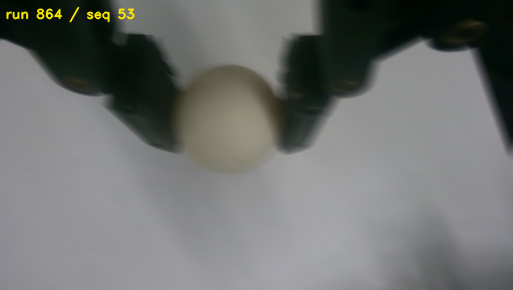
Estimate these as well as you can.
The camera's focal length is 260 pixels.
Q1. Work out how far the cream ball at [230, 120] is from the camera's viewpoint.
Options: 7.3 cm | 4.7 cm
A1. 7.3 cm

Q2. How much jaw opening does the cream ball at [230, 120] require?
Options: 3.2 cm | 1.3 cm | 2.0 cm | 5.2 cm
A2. 3.2 cm

